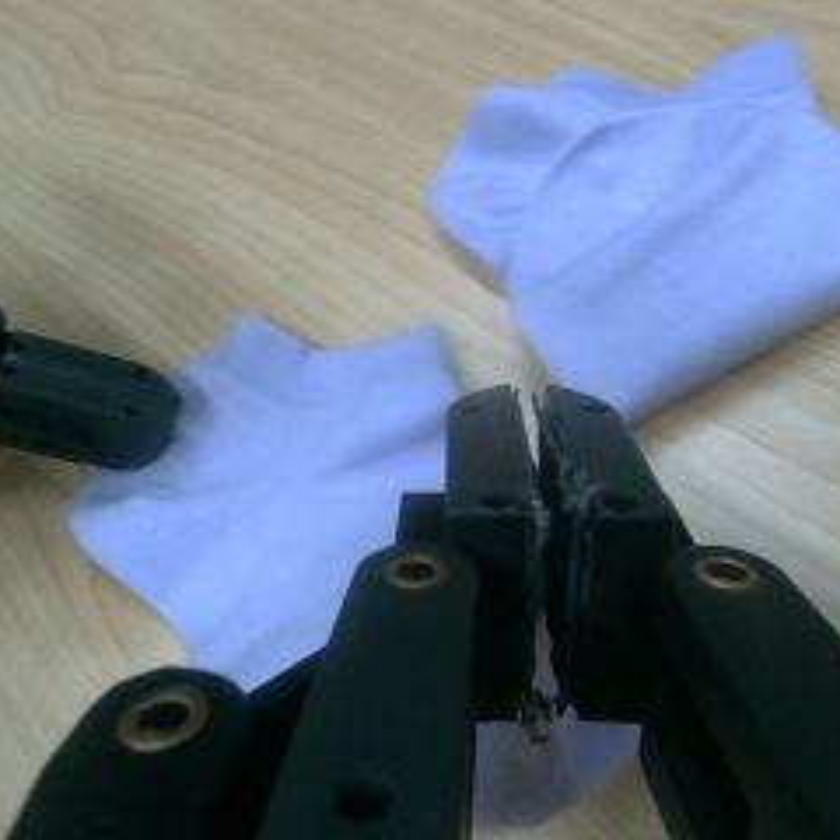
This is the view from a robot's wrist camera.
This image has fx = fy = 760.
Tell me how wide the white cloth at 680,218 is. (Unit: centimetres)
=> 8.2 cm
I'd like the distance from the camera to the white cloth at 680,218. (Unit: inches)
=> 6.7 in
